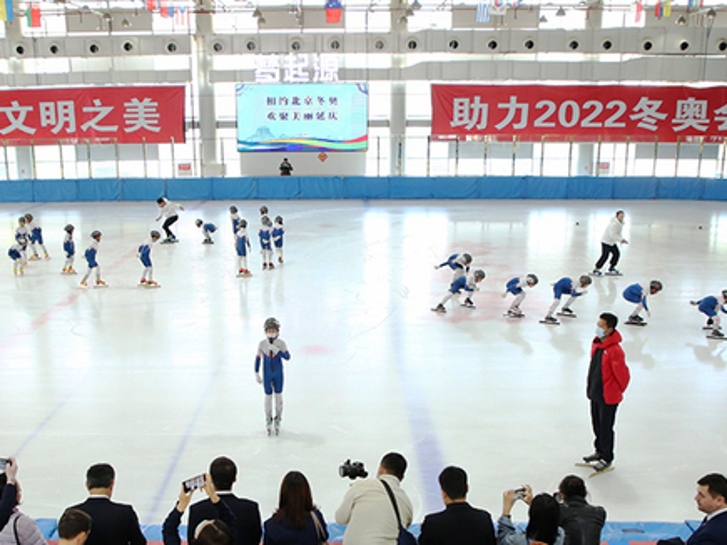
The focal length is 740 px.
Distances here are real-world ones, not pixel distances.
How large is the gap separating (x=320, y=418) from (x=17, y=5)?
92.4ft

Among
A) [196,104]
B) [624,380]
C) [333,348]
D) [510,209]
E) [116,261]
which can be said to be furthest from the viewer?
[196,104]

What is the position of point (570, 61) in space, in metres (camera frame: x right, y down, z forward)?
(8.75, -8.96, 31.59)

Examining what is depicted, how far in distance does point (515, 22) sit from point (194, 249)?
59.2 feet

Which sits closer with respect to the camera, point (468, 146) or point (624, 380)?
point (624, 380)

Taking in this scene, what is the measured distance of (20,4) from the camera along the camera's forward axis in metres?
29.8

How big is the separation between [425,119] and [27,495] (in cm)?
2876

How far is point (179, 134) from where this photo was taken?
99.8 feet

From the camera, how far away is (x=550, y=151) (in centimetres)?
3593

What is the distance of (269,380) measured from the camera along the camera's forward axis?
7.55 meters

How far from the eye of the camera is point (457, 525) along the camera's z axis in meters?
3.94

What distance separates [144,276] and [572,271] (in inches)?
355

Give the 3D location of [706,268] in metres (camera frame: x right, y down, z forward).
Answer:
(7.35, -0.09, 16.25)

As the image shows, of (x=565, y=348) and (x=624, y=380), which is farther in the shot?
(x=565, y=348)

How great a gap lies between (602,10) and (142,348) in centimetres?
2729

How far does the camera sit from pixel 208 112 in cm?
3186

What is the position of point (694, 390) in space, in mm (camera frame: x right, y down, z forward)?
(3981, 1420, 9122)

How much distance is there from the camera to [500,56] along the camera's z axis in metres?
32.4

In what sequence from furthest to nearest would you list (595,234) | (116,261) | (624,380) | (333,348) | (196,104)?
(196,104)
(595,234)
(116,261)
(333,348)
(624,380)

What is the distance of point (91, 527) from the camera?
366 cm

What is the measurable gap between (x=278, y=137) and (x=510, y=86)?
986cm

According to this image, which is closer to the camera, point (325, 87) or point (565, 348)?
point (565, 348)

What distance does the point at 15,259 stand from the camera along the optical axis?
50.7 feet
